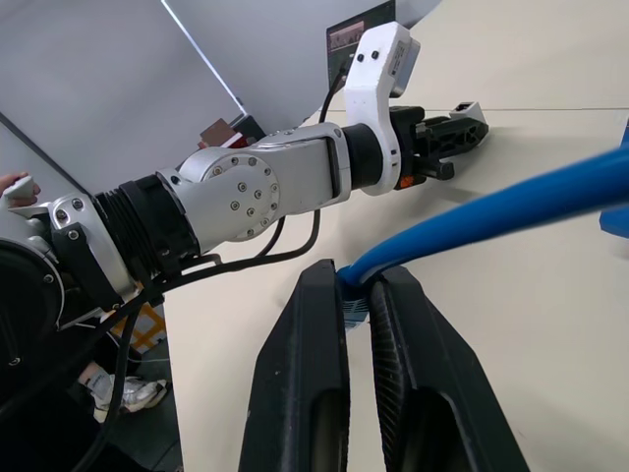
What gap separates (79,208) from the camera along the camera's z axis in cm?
19.7

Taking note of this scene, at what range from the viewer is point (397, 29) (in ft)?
0.809

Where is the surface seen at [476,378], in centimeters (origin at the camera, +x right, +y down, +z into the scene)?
(2.7, 2.2, 6.2)

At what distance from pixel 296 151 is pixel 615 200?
217 mm

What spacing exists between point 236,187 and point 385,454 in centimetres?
18.2

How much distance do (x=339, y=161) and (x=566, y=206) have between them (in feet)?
0.724

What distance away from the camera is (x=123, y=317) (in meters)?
0.213

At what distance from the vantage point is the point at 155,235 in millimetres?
209

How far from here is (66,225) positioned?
0.624 ft

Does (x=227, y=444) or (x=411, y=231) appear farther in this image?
(x=227, y=444)

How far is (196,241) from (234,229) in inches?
0.96

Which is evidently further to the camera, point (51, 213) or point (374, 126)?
point (374, 126)

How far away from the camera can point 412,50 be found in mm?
259

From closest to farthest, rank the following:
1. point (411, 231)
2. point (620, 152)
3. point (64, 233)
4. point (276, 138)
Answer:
point (620, 152), point (411, 231), point (64, 233), point (276, 138)

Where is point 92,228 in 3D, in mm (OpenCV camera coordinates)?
(-111, -6, 195)

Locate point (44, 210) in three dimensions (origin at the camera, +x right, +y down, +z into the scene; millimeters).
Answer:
(-138, -15, 198)

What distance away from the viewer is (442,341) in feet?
0.218

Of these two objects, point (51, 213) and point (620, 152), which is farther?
point (51, 213)

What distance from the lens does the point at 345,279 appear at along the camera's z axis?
0.088m

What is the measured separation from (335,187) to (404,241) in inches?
8.43

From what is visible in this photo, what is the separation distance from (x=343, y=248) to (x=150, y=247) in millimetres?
175

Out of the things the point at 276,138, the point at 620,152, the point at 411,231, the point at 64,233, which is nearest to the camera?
the point at 620,152

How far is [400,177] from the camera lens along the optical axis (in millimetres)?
290
